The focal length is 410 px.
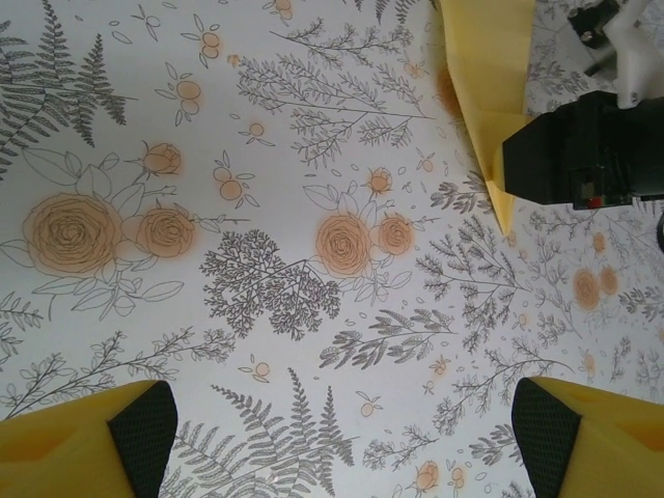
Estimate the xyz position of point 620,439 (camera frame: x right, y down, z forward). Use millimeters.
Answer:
(45, 30, 63)

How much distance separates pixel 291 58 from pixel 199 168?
0.100 metres

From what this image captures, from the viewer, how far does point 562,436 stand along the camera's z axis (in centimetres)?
7.4

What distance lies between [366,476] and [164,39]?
28.1 cm

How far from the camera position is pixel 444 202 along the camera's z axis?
0.308 metres

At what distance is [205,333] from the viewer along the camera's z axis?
213 mm

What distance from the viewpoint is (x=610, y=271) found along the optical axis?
0.400 meters

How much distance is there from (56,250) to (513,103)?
348 mm

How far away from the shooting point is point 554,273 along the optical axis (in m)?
0.358

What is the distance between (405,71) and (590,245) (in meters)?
0.250

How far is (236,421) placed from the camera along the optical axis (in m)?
0.213

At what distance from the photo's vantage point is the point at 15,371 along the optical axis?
0.174m

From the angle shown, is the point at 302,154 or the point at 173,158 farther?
the point at 302,154

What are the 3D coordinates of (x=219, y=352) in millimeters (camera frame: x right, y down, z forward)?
(-62, 55, 215)

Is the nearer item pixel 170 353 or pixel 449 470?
pixel 170 353

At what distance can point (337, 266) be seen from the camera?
0.256 m

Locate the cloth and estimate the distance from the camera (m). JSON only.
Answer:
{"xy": [126, 343], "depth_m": 0.195}

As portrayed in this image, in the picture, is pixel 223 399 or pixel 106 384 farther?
pixel 223 399
